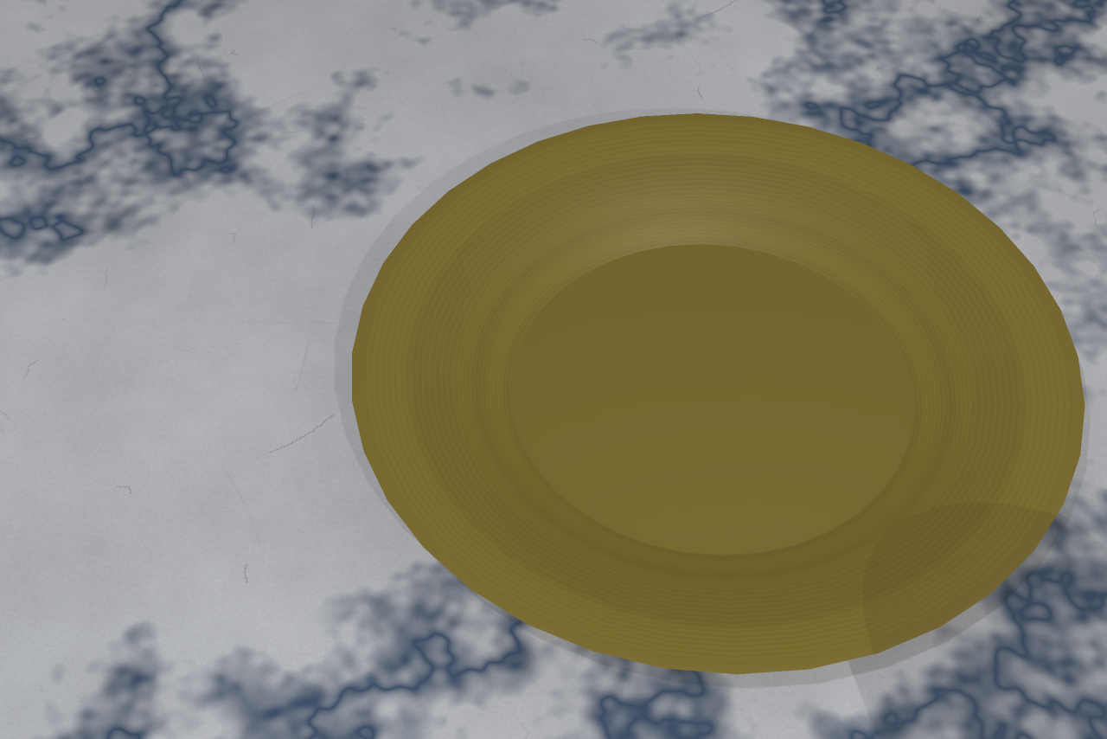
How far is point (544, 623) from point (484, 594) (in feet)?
0.049

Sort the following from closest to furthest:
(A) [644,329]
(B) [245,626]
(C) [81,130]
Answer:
(B) [245,626] → (A) [644,329] → (C) [81,130]

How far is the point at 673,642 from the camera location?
0.357 m

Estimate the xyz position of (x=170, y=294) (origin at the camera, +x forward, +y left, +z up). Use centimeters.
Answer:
(44.4, 10.1, 2.0)

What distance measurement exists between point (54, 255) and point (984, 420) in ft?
0.812

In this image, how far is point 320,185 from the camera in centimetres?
47.1

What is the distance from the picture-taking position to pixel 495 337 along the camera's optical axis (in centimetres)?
42.5

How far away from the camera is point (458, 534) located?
1.233ft

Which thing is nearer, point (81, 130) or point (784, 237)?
point (784, 237)

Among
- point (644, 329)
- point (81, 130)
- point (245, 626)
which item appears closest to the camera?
point (245, 626)

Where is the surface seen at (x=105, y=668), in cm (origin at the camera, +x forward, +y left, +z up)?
(37.1, 9.9, -6.6)

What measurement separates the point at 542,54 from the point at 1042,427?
0.643ft

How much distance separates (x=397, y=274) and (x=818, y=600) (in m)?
0.136

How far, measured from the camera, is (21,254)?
45.3 cm

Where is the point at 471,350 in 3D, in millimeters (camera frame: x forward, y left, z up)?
(419, 20, 5)

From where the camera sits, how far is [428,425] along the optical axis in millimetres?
399

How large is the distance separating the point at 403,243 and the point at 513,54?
102 mm

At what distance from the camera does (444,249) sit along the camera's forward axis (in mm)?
434

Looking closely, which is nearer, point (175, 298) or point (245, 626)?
point (245, 626)

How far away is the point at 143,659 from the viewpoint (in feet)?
1.222

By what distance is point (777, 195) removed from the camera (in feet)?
1.484

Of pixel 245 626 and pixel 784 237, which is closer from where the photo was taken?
pixel 245 626

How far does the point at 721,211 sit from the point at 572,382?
7.0 centimetres
